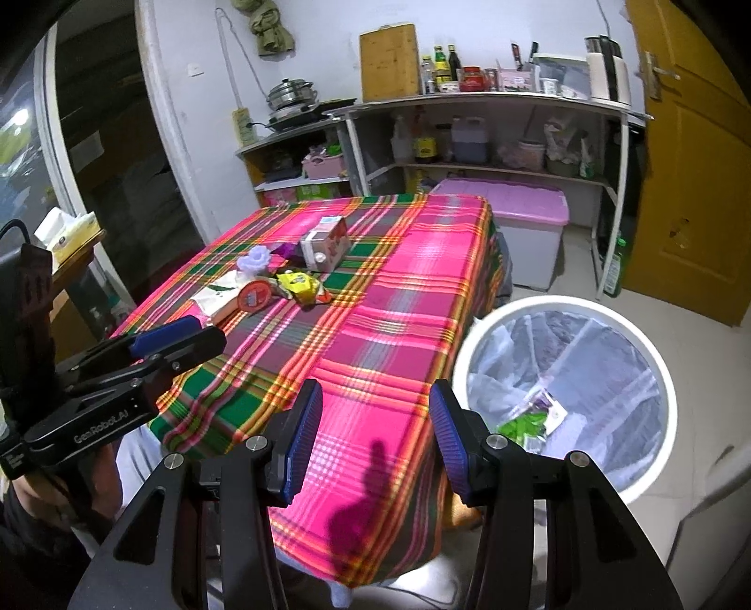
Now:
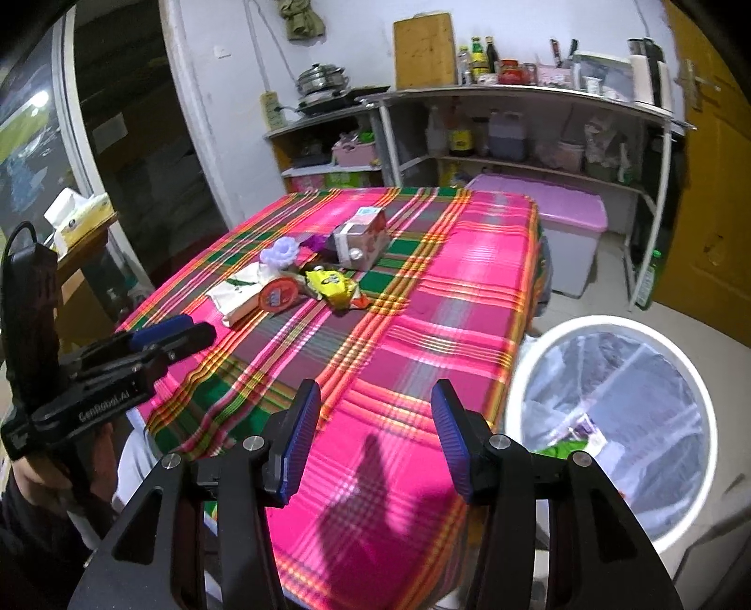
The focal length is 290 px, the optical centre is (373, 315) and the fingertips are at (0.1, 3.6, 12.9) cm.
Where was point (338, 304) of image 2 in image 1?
[305, 300]
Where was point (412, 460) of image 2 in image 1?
[368, 419]
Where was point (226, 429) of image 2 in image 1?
[213, 410]
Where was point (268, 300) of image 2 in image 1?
[245, 301]
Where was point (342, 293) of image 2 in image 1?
[308, 291]
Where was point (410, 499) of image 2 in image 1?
[368, 452]
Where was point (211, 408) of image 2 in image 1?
[199, 395]
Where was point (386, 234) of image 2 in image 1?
[348, 239]
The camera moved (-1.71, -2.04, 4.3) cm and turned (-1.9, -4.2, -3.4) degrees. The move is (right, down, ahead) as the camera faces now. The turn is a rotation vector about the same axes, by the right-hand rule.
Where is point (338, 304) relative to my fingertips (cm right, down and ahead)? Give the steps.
Match in image 1: (305, 300)
Lens distortion: small
With the camera's turn undone = (305, 300) rotated by (1.9, 4.2, 3.4) degrees = (328, 287)
Parallax in y = 287 - 304 = -17 px
Pixels from centre = 287 - 315 = -28 px
Depth = (focal length * move down - pixels from centre * move ahead) / parallax = (290 * (-2.04) - (-28) * 4.3) / (-17) = (-591.6 - (-120.4)) / (-17) = -471.2 / (-17) = 27.7 cm
Right of the camera = (x - centre x) * depth / focal length = (338 - 373) * 27.7 / 290 = -3.3 cm
Down from the camera = (y - centre y) * depth / focal length = (304 - 315) * 27.7 / 290 = -1.1 cm
From the fingertips = (right, down, depth) - fingertips = (-3.3, -1.1, 27.7) - (0.1, 3.6, 12.9) = (-3.4, -4.7, 14.8) cm
Between the fingers? no
